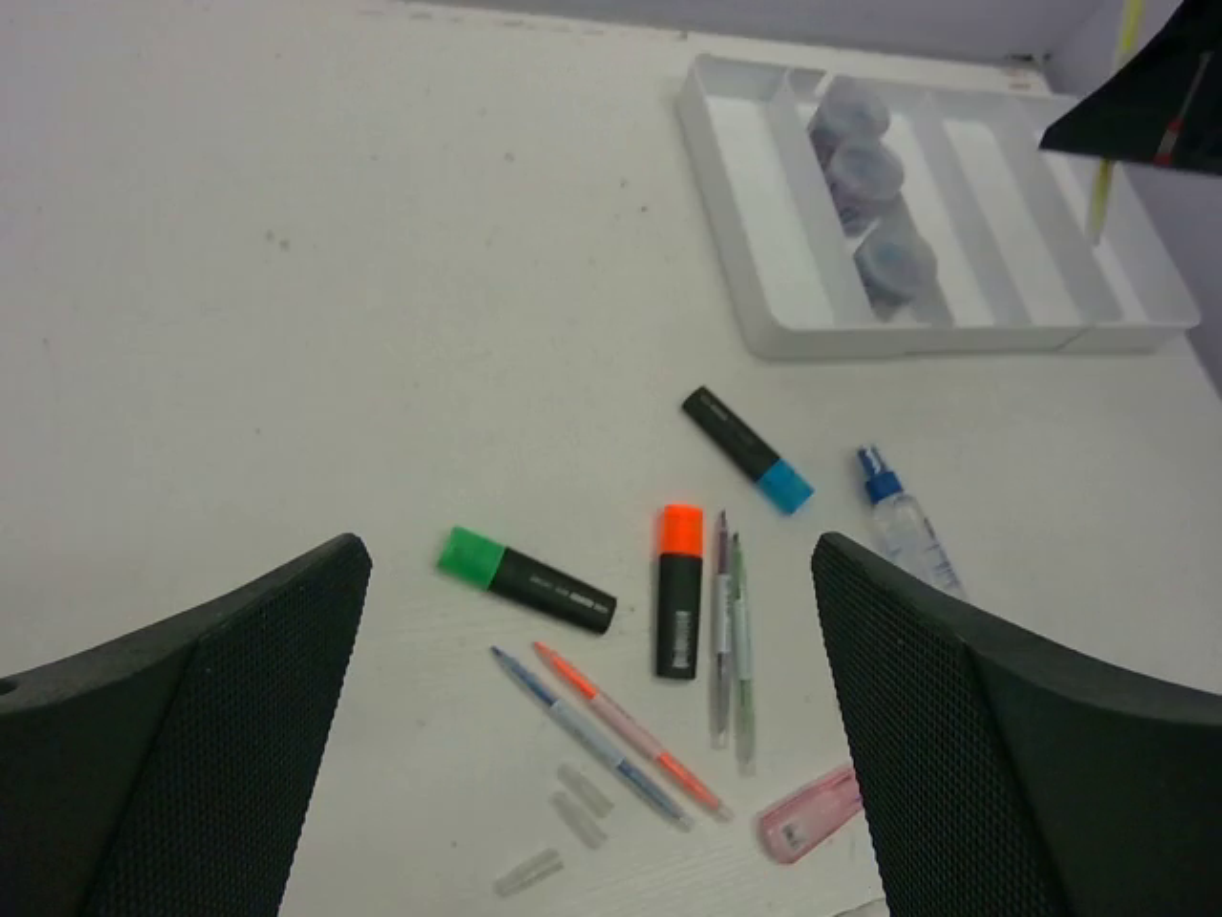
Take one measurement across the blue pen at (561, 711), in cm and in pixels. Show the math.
True size ≈ 14.6 cm
Edges: (491, 648), (689, 825)
Apparent size = sqrt((689 - 491)^2 + (825 - 648)^2) = 266 px
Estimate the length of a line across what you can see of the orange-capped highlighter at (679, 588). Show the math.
True size ≈ 10.4 cm
Edges: (677, 679), (681, 505)
Apparent size = sqrt((681 - 677)^2 + (679 - 505)^2) = 174 px
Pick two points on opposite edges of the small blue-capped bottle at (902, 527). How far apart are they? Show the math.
True size ≈ 3.4 cm
Edges: (880, 540), (925, 516)
Apparent size = sqrt((925 - 880)^2 + (540 - 516)^2) = 51 px
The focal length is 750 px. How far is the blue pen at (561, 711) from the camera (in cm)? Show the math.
Distance = focal length * true size / apparent size = 750 * 14.6 / 266 = 41.2 cm
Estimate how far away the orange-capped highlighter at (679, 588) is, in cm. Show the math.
Distance = focal length * true size / apparent size = 750 * 10.4 / 174 = 44.8 cm
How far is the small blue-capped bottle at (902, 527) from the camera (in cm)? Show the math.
Distance = focal length * true size / apparent size = 750 * 3.4 / 51 = 50.0 cm
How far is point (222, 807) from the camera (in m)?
0.097
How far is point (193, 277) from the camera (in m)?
0.451
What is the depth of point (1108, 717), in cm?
6.7
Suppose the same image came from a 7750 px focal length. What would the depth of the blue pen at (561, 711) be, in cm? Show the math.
Distance = focal length * true size / apparent size = 7750 * 14.6 / 266 = 425.4 cm
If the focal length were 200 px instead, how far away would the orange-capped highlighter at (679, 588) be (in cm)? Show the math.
Distance = focal length * true size / apparent size = 200 * 10.4 / 174 = 12.0 cm
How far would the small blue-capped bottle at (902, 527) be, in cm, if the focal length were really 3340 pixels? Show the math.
Distance = focal length * true size / apparent size = 3340 * 3.4 / 51 = 222.7 cm
